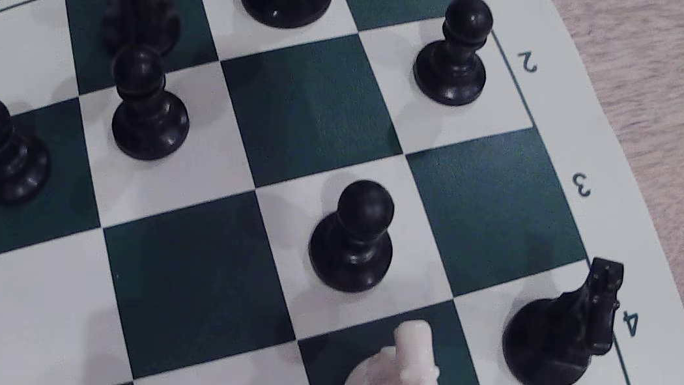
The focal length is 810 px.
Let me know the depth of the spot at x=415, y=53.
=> 20.9 centimetres
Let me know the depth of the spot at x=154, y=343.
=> 17.2 centimetres
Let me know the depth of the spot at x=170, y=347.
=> 17.2 centimetres
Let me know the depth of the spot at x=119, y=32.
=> 19.4 centimetres
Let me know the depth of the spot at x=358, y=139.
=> 19.7 centimetres
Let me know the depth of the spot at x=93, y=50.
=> 20.1 centimetres
